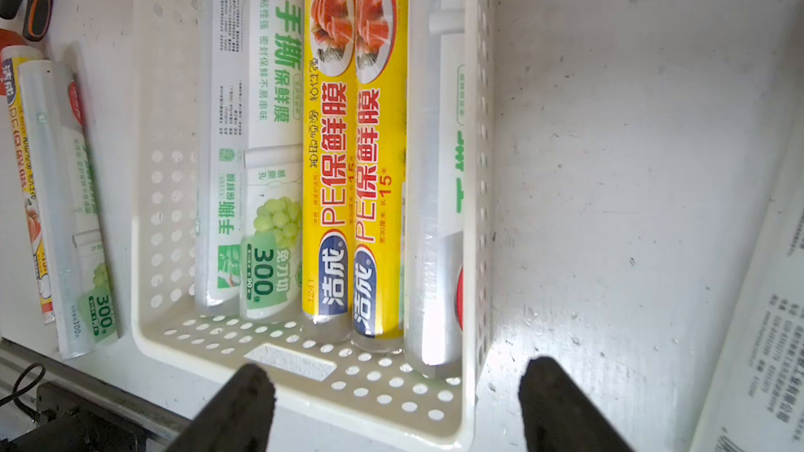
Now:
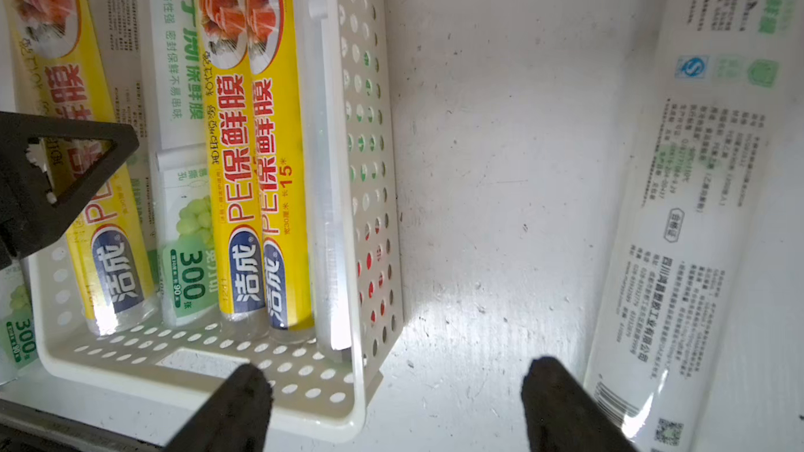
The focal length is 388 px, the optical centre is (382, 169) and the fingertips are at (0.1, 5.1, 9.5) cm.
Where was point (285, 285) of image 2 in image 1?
[376, 293]
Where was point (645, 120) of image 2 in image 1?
[789, 163]
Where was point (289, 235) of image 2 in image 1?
[383, 244]
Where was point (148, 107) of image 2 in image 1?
[244, 107]
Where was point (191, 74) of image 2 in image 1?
[279, 78]
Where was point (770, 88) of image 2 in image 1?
out of view
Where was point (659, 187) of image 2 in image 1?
out of view
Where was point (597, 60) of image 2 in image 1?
[729, 95]
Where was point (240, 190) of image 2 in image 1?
[334, 195]
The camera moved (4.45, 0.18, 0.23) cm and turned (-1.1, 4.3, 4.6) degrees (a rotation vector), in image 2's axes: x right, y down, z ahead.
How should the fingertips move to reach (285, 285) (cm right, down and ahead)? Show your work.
Same point in image 1: (376, 293)
Lens distortion: small
With the camera's turn undone = (376, 293) rotated by (1.1, -4.3, -4.6) degrees = (357, 286)
Disparity in x = 357 - 285 = 72 px
Pixels from centre = 357 - 382 = -25 px
Depth = (focal length × move right - pixels from centre × move ahead) / disparity = (388 × 4.45 - (-25) × 0.23) / 72 = (1726.6 - (-5.75)) / 72 = 1732.35 / 72 = 24.1 cm
Right of the camera ≈ -6.1 cm
Down from the camera ≈ 6.8 cm
From the fingertips = (right, down, depth) - fingertips = (-6.1, 6.8, 24.1) - (0.1, 5.1, 9.5) = (-6.2, 1.7, 14.6) cm
Would closing now pinch that exact spot? no
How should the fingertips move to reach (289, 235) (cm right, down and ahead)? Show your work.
Same point in image 1: (383, 244)
Lens distortion: small
With the camera's turn undone = (383, 244) rotated by (1.1, -4.3, -4.6) degrees = (360, 237)
Disparity in x = 360 - 289 = 71 px
Pixels from centre = 360 - 382 = -22 px
Depth = (focal length × move right - pixels from centre × move ahead) / disparity = (388 × 4.45 - (-22) × 0.23) / 71 = (1726.6 - (-5.06)) / 71 = 1731.66 / 71 = 24.4 cm
Right of the camera ≈ -5.9 cm
Down from the camera ≈ 3.9 cm
From the fingertips = (right, down, depth) - fingertips = (-5.9, 3.9, 24.4) - (0.1, 5.1, 9.5) = (-6.0, -1.2, 14.9) cm
Would closing now pinch that exact spot? no
